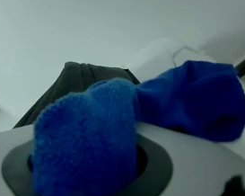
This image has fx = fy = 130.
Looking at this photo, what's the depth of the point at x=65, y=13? In this image, the depth of the point at x=65, y=13 is roughly 413mm.
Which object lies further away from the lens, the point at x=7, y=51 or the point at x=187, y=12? Of the point at x=7, y=51 and the point at x=187, y=12, the camera is farther from the point at x=7, y=51.
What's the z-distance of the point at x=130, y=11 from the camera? The estimated depth of the point at x=130, y=11 from the camera is 384mm.
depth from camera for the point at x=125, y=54 Looking through the camera, the point at x=125, y=54 is about 552mm away.
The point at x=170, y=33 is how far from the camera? Along the camera's viewing axis, the point at x=170, y=33 is 442mm out.
